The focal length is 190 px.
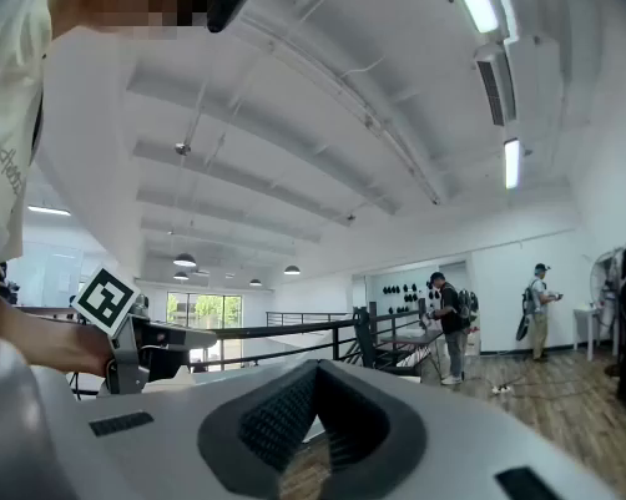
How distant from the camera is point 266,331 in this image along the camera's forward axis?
1.352m

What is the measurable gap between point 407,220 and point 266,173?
3473mm

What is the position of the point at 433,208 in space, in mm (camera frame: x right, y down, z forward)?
(2799, -1019, 3968)

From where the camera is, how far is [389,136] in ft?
7.378

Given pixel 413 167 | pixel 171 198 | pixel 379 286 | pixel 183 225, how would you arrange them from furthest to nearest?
pixel 379 286 → pixel 183 225 → pixel 171 198 → pixel 413 167

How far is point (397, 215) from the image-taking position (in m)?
4.668

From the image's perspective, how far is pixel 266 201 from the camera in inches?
178.77

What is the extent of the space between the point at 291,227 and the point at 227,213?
6.507ft

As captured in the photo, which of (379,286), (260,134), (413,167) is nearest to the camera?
(260,134)

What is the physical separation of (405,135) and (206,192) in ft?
13.585

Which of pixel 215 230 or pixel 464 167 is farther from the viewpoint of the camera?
pixel 215 230

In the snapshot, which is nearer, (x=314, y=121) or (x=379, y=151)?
(x=314, y=121)

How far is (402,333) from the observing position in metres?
2.244

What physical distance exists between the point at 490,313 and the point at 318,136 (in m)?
4.391

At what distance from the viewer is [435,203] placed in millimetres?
3794

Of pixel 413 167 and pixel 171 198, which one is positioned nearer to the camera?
pixel 413 167

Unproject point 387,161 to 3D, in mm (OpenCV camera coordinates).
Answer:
(1303, -1601, 3122)

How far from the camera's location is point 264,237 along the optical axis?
20.859ft

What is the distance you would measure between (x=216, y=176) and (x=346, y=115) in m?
2.530

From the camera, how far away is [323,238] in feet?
21.885

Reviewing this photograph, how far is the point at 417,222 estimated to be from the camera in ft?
13.926

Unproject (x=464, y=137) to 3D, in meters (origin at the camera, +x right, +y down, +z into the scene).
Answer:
(2.231, -1.748, 2.180)

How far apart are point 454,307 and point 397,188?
2.694 m
